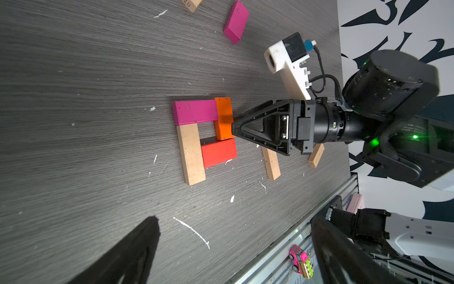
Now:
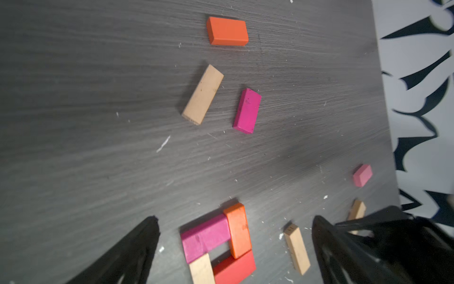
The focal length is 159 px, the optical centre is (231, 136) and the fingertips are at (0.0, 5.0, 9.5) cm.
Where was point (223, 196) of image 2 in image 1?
[212, 87]
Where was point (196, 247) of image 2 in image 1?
[187, 113]
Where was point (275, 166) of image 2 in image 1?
[256, 84]
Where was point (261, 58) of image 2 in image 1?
out of view
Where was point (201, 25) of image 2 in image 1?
out of view
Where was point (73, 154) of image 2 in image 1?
out of view
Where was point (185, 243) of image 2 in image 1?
[177, 105]
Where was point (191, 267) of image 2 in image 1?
[181, 129]
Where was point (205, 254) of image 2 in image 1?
[194, 123]
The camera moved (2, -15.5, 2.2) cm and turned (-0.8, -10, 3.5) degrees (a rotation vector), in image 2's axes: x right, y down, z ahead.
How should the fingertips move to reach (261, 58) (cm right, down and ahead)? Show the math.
Match in image 1: out of view, so can't triangulate
Estimated depth: about 27.6 cm
Right of the camera: about 5.3 cm
Down from the camera: about -12.8 cm
From the fingertips = (right, down, depth) - fingertips = (5.3, -12.8, 27.6) - (0.0, 5.0, 9.5) = (5.3, -17.8, 18.1) cm
Between the fingers? no
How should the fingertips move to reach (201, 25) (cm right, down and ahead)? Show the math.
Match in image 1: out of view, so can't triangulate
Estimated depth: about 22.5 cm
Right of the camera: about -4.2 cm
Down from the camera: about -14.7 cm
From the fingertips = (right, down, depth) - fingertips = (-4.2, -14.7, 22.5) - (0.0, 5.0, 9.5) = (-4.2, -19.7, 13.0) cm
Between the fingers? no
